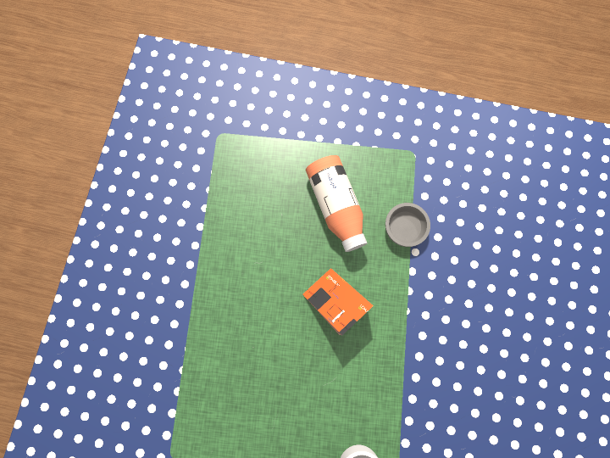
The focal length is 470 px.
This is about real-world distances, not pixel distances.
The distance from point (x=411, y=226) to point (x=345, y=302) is 14.2 cm.
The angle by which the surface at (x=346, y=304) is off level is 37°.
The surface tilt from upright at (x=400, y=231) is 90°.
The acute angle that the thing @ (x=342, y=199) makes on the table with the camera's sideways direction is 69°.
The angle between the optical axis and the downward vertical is 12°.
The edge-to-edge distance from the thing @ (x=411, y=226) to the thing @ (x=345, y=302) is 8.2 cm.
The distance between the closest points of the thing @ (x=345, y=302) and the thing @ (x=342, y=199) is 3.1 cm.
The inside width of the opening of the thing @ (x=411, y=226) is 5.0 cm.
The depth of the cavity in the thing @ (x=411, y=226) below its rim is 1.4 cm.
